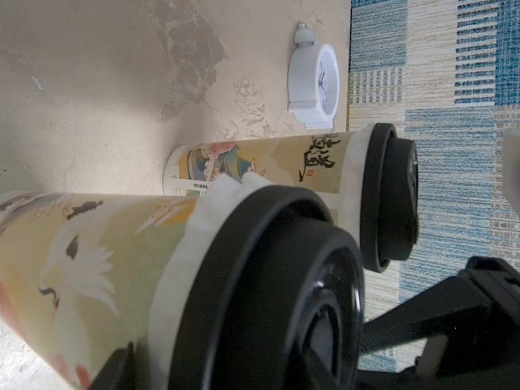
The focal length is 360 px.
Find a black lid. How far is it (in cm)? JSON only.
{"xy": [388, 223], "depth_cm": 21.3}
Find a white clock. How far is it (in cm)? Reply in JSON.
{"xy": [313, 76], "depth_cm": 46.8}
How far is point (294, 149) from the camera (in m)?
0.249
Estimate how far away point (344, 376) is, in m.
0.107
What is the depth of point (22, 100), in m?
0.197
